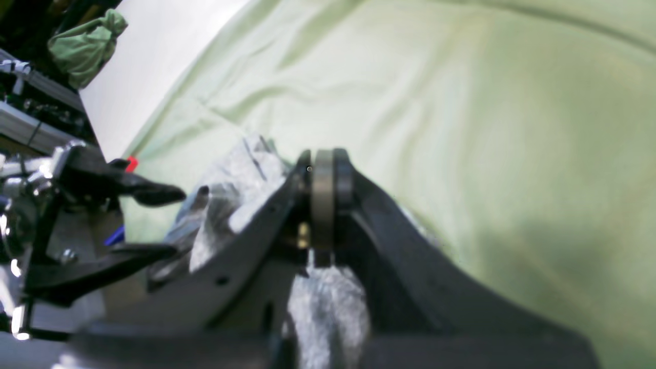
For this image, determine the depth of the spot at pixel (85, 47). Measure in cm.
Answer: 84.0
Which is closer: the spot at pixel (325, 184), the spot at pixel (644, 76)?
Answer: spot at pixel (325, 184)
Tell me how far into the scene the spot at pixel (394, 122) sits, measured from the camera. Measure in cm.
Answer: 25.5
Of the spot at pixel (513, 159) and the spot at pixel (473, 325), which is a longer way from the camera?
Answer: spot at pixel (513, 159)
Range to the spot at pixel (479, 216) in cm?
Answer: 19.0
